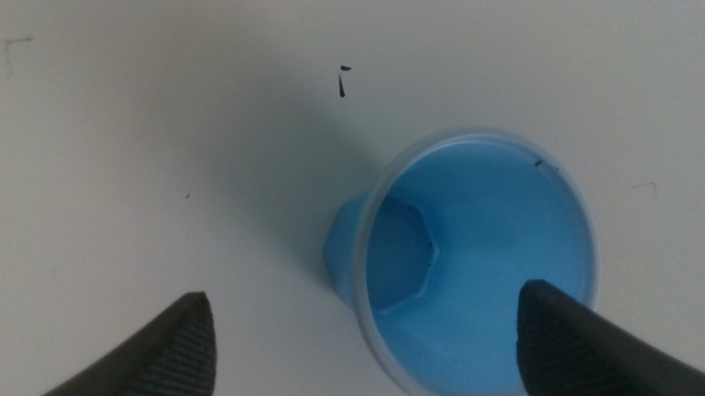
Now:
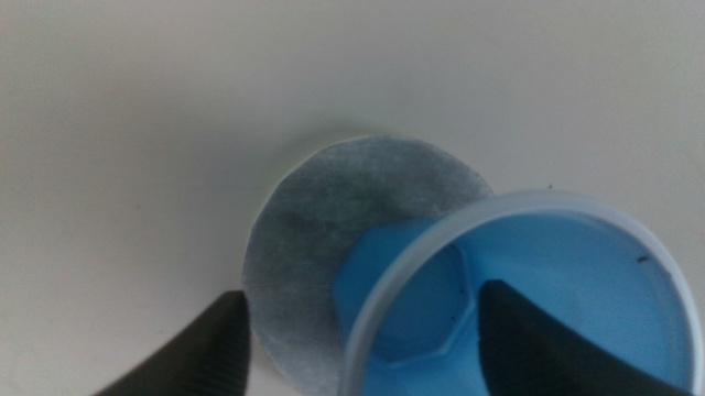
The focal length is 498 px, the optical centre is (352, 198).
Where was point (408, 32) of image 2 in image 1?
out of view
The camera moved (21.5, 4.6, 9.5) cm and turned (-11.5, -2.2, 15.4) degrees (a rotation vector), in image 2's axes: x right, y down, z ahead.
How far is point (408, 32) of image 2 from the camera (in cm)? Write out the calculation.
In image 1: out of view, so can't triangulate
Estimated depth ≈ 16.2 cm
